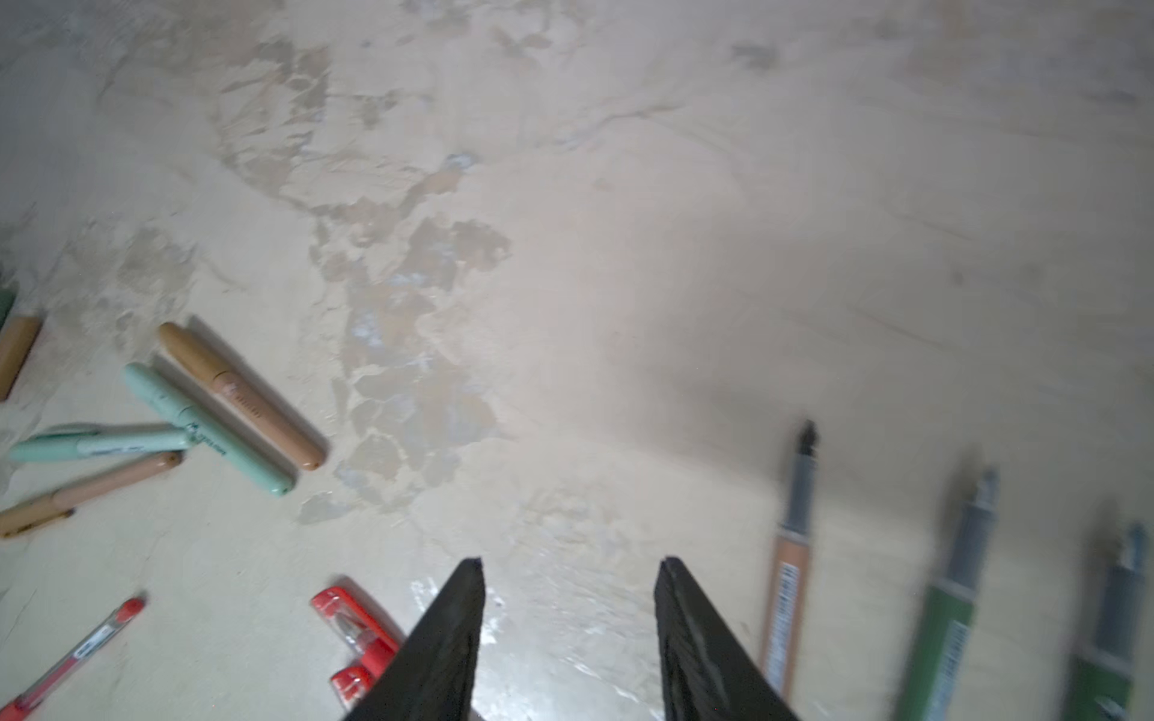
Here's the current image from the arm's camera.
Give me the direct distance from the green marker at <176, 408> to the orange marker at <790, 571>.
31.7 cm.
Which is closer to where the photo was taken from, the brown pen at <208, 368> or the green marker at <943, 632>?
The green marker.
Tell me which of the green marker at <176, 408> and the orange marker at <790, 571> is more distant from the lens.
The green marker.
